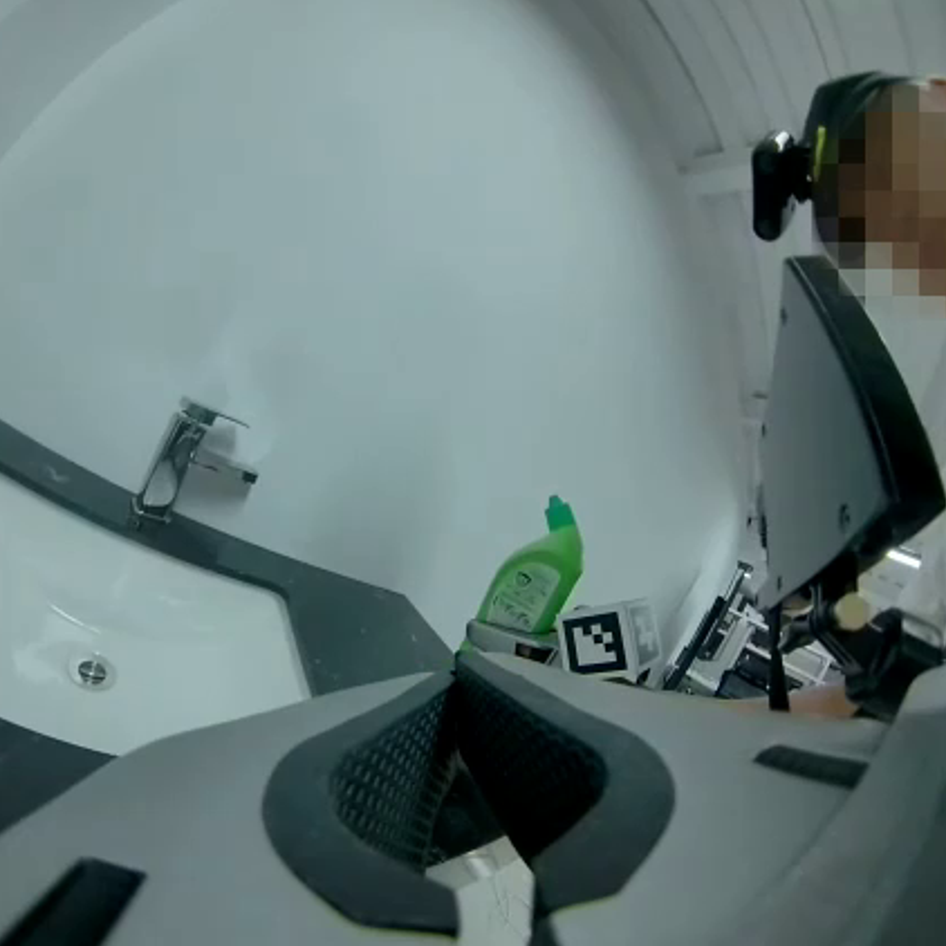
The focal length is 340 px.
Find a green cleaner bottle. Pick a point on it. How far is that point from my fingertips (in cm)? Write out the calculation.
Where the fingertips would meet: pixel (476, 649), depth ≈ 11.0 cm
Green cleaner bottle: pixel (527, 595), depth ≈ 36.8 cm
Forward = object depth − fingertip depth = 36.8 − 11.0 = 25.8 cm
Right of the fingertips ≈ 7.6 cm
Down from the fingertips ≈ 6.1 cm
Straight-line distance = √(forward² + right² + down²) = √(25.8² + 7.6² + 6.1²) = 27.6 cm
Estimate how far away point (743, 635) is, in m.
2.667
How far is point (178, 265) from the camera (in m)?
0.341
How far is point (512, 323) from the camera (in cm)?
68.7
